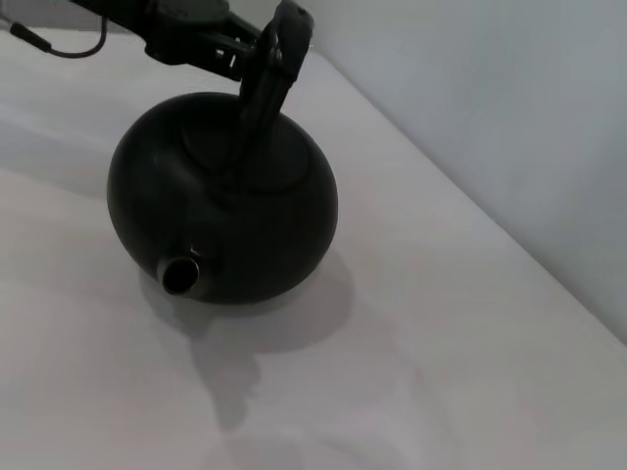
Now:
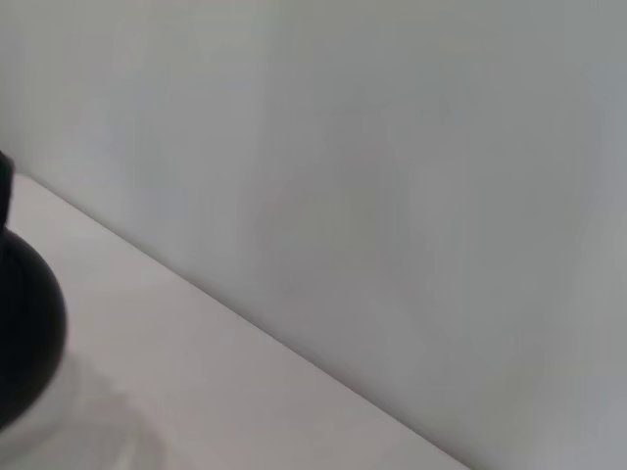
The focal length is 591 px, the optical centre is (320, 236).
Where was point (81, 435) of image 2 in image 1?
[397, 352]
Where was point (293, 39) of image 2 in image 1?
out of view
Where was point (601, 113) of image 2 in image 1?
out of view
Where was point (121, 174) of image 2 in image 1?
[437, 76]
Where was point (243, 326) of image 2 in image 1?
[547, 278]
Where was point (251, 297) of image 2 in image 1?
[564, 249]
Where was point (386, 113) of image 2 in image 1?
out of view
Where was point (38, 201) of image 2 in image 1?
[335, 84]
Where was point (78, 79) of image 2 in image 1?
out of view
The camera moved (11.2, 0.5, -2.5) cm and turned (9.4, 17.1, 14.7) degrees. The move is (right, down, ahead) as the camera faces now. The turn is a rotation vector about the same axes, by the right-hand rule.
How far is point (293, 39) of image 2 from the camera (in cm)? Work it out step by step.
Match in image 1: out of view, so can't triangulate
Estimated depth ≈ 41.3 cm
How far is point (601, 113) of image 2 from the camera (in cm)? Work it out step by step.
Match in image 1: out of view, so can't triangulate
Estimated depth ≈ 29.1 cm
